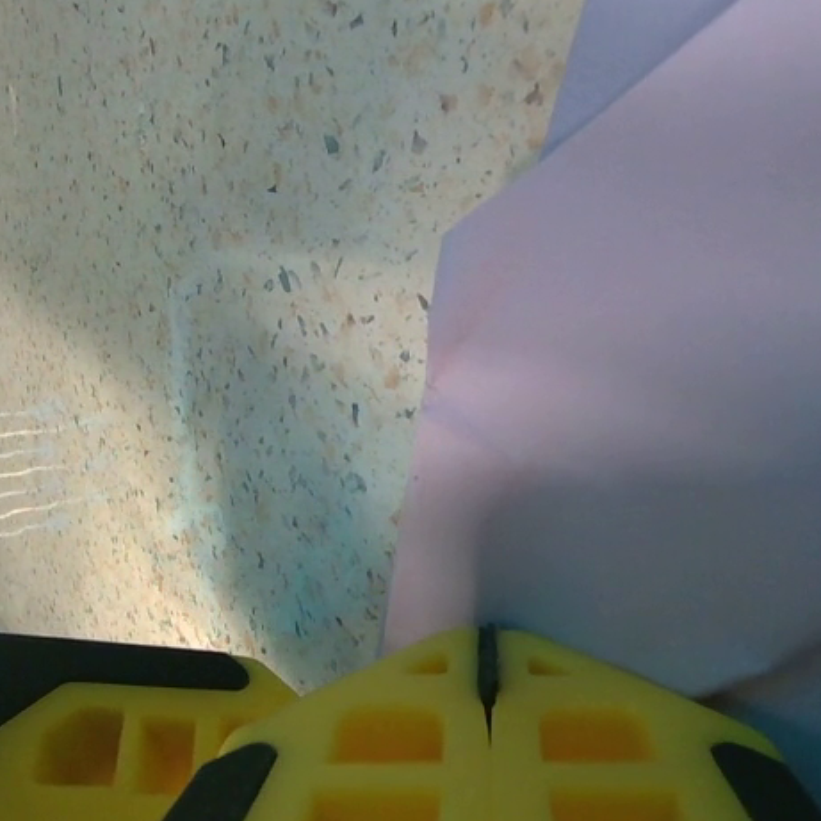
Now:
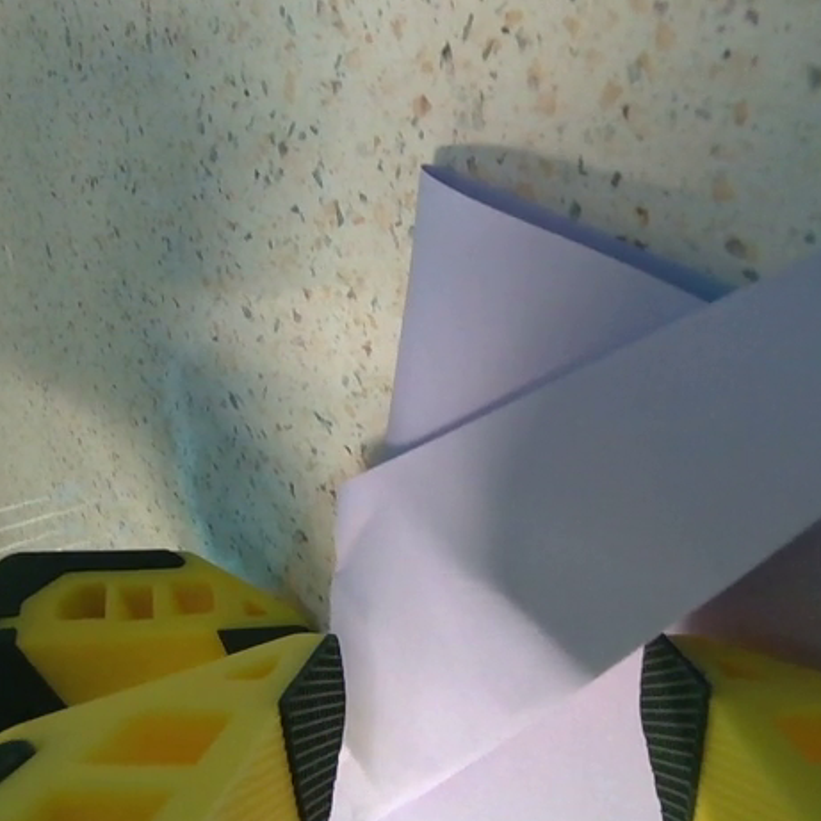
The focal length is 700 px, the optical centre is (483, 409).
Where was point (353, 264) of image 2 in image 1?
[550, 45]
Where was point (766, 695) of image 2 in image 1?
on the gripper
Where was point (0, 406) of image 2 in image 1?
out of view
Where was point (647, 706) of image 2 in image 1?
on the gripper
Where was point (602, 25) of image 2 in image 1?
out of view
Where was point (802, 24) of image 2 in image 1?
out of view
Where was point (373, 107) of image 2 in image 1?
out of view
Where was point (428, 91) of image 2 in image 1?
out of view
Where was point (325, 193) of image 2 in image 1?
out of view
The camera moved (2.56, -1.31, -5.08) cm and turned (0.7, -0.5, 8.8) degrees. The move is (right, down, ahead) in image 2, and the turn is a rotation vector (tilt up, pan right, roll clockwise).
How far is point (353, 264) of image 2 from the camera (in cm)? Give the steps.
In image 1: (550, 45)
Lens distortion: small
Corrected for the turn = (550, 45) rotated by (-0.7, 0.5, -8.8) degrees = (500, 49)
Shift in y = 49 - 264 = -215 px
Pixels from centre = 49 - 409 = -360 px
Depth = (focal length * move down - pixels from centre * move ahead) / shift = (700 * (-1.31) - (-360) * (-5.08)) / (-215) = (-917 - 1828.8) / (-215) = -2745.8 / (-215) = 12.8 cm
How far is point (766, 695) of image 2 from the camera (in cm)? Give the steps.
In image 1: it moves with the camera, so can't triangulate
Depth by eye ~ 7.1 cm
